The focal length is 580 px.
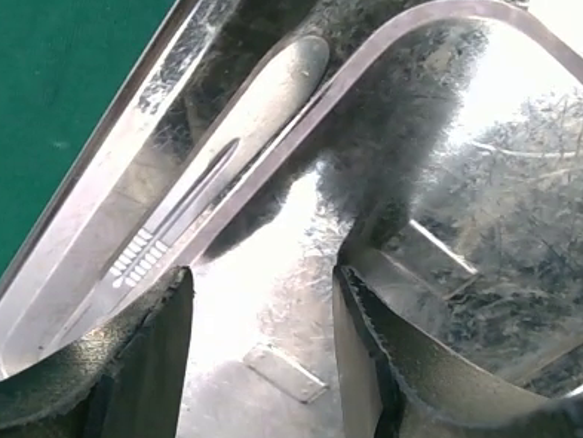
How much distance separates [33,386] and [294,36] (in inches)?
3.22

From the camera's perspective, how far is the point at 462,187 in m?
0.132

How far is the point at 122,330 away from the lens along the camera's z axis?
10.2cm

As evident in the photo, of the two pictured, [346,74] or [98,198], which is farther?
[98,198]

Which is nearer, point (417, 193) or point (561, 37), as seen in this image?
point (561, 37)

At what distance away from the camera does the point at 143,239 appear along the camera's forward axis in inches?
6.16

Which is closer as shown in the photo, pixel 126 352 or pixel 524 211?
pixel 126 352

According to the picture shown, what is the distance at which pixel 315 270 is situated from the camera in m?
0.152

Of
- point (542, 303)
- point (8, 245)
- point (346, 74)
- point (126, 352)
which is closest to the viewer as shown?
point (126, 352)

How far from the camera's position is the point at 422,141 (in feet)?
0.420

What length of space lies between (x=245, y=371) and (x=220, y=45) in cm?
9.8

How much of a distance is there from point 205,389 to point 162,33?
11.1 cm

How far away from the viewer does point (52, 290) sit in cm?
17.3

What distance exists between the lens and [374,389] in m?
0.081

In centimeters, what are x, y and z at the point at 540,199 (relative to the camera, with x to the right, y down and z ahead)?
(5.7, -0.4, 13.0)

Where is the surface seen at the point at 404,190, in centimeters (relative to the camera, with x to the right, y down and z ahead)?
(2.6, -0.7, 13.5)

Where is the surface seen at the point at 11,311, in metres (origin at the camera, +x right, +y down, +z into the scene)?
(-0.086, 0.028, 0.180)

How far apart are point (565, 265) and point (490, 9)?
6.4cm

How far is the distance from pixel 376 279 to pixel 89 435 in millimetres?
93

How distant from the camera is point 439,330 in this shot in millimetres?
155

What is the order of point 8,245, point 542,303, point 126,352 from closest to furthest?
point 126,352
point 542,303
point 8,245

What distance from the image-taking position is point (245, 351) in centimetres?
17.2

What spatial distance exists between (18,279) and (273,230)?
0.082m
